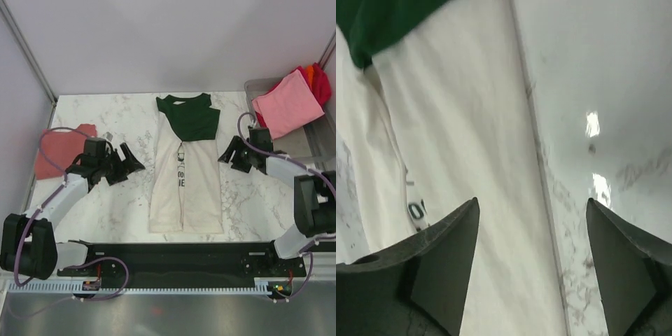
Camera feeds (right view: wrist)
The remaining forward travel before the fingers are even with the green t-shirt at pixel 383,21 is 13.9 centimeters.
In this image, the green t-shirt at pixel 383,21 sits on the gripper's left.
